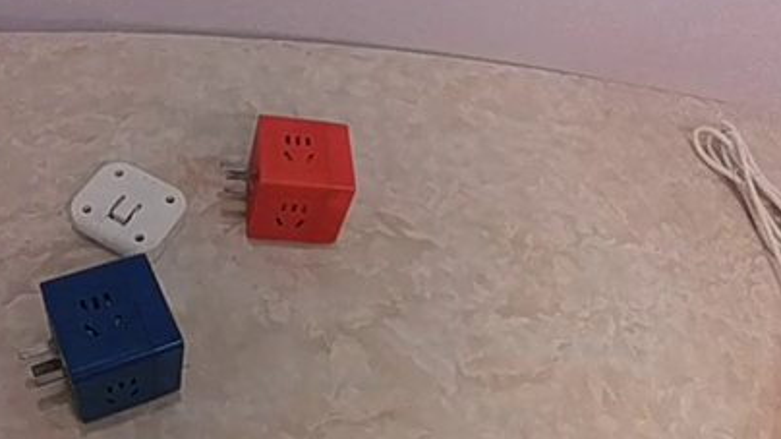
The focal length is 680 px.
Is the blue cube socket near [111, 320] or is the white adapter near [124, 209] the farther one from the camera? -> The white adapter
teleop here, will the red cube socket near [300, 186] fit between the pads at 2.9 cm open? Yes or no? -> No
